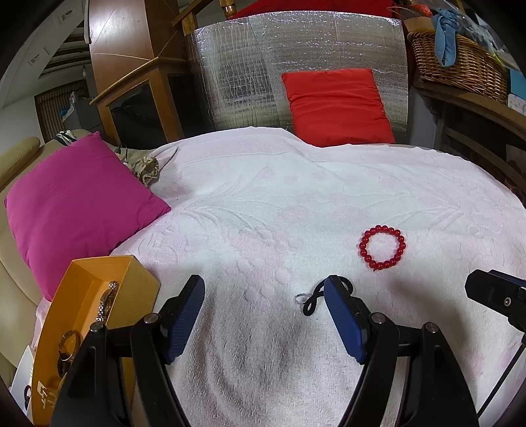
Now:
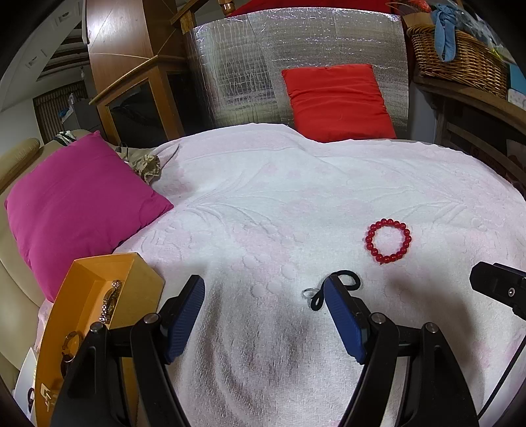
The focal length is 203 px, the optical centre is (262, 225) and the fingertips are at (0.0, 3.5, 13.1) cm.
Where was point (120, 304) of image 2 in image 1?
[116, 305]
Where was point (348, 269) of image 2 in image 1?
[341, 275]
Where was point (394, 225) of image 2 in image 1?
[389, 231]
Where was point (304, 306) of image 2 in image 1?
[297, 311]
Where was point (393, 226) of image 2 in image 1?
[387, 233]
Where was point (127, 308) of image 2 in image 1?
[123, 309]
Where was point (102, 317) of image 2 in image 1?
[98, 317]
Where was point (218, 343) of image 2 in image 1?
[211, 345]
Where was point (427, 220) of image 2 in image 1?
[422, 226]
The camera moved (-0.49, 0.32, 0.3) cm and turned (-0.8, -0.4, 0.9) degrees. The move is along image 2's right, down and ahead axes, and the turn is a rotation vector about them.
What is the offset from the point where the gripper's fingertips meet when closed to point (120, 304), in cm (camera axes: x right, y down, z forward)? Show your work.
In image 1: (116, 305)
Lens distortion: too large to triangulate
Estimated depth ≈ 15.6 cm
Right of the camera ≈ -14.4 cm
Down from the camera ≈ 8.0 cm
Offset = (right, down, depth) - fingertips = (-14.4, 8.0, 15.6) - (0.0, 3.5, 13.1) = (-14.4, 4.5, 2.5) cm
If I closed now, would that point be between the fingertips? no
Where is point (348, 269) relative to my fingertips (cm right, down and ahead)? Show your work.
In image 1: (341, 275)
Lens distortion: small
Corrected for the turn = (341, 275) rotated by (0.8, 0.4, -0.9) degrees = (343, 271)
Disparity in x = 343 - 348 = -5 px, too small to triangulate
Estimated depth ≈ 21.0 cm
Right of the camera ≈ 9.7 cm
Down from the camera ≈ 5.0 cm
Offset = (right, down, depth) - fingertips = (9.7, 5.0, 21.0) - (0.0, 3.5, 13.1) = (9.7, 1.5, 7.9) cm
If I closed now, would that point be between the fingertips? no
